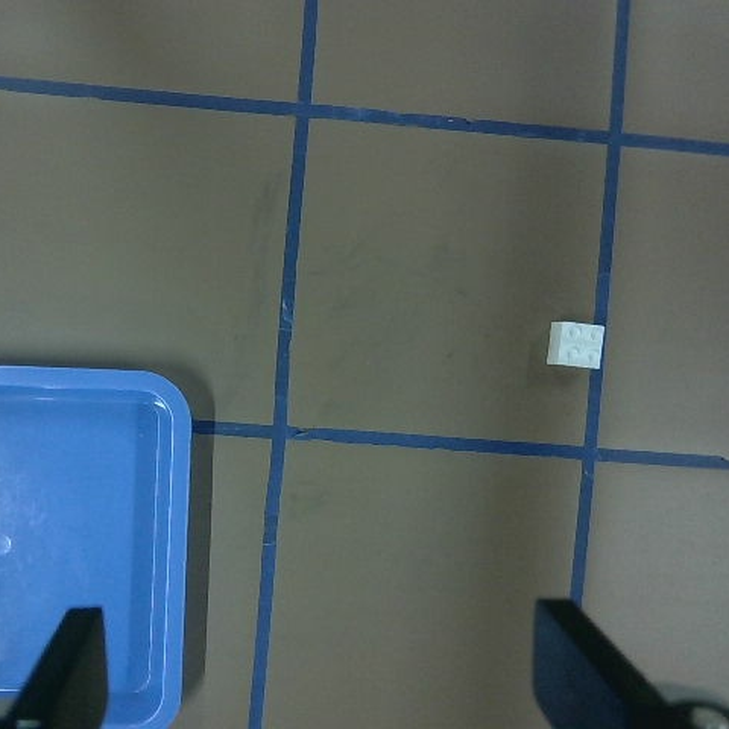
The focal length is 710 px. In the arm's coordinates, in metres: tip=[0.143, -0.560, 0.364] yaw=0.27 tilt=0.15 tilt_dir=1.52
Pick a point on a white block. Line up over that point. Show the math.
White block: pixel (574, 342)
Going straight down, the gripper lands at: (258, 460)
Gap right in the image ≈ 0.236 m
Gap up in the image ≈ 0.082 m
Image right, in the arm's axes = (cos(yaw), sin(yaw)) = (cos(0.27), sin(0.27)) = (0.964, 0.267)
Image up, in the arm's axes = (-sin(yaw), cos(yaw)) = (-0.267, 0.964)
Move = gap right · image right + gap up · image up = 0.236 · (0.964, 0.267) + 0.082 · (-0.267, 0.964) = (0.206, 0.142) m
Goal = tip + move = (0.143, -0.560) + (0.206, 0.142) = (0.349, -0.418) m
Length of the move = √(0.206² + 0.142²) = 0.250 m
Lined up already (within 0.02 m)? 0.250 ≥ 0.02, so no
